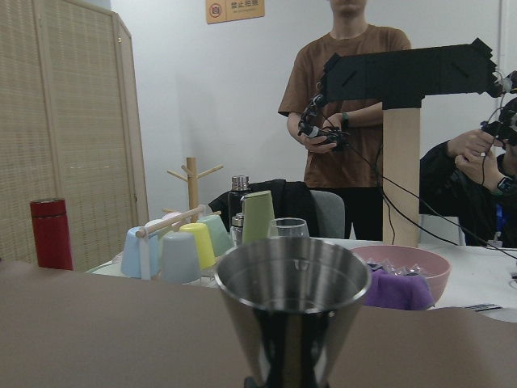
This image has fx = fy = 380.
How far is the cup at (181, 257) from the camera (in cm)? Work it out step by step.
Physical size ≈ 6.4 cm
Opposite edges: (161, 257), (197, 257)
Size in pixels = 197 - 161 = 36 px
Distance from the camera = focal length · physical size / size in pixels = 380 · 6.4 / 36 = 67.6 cm
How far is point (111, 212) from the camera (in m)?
1.831
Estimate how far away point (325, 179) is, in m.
1.555
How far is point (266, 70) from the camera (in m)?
2.425
